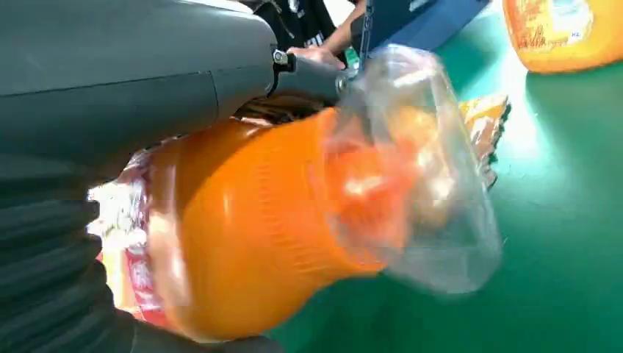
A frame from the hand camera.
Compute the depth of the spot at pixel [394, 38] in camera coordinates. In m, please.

Its depth is about 0.425 metres.

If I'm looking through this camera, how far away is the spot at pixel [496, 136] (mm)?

About 165 millimetres from the camera.

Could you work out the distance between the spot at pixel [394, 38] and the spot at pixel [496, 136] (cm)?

My estimate is 30.9 centimetres.

